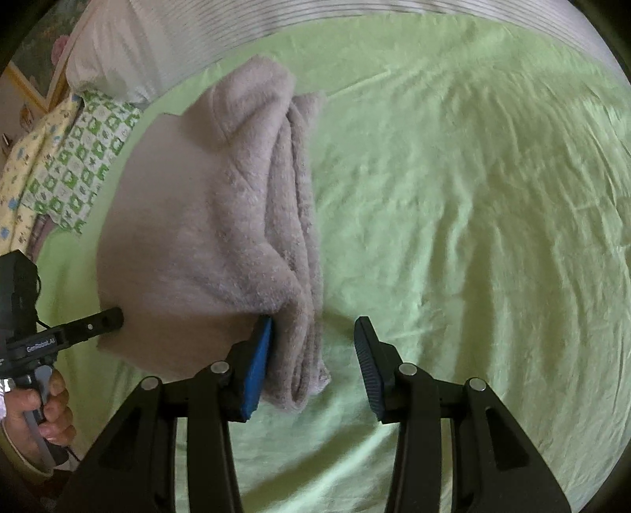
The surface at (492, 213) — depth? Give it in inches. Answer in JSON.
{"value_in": 4.9}

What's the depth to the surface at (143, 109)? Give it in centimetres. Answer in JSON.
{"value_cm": 37.3}

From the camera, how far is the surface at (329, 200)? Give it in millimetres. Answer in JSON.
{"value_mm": 163}

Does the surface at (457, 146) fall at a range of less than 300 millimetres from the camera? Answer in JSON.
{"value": true}

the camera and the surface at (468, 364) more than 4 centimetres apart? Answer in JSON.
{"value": true}

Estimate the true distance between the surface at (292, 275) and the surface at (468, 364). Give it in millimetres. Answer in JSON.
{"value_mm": 105}

